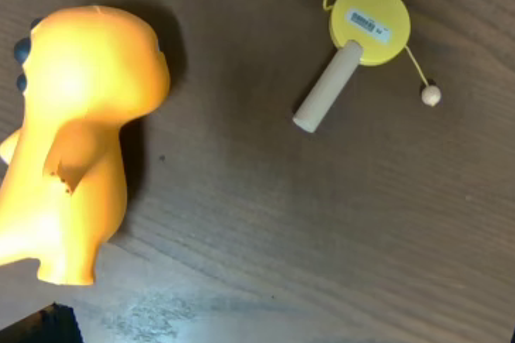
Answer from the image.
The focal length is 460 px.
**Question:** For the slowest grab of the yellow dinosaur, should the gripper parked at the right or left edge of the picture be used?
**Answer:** Right

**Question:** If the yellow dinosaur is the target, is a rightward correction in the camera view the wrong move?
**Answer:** Yes

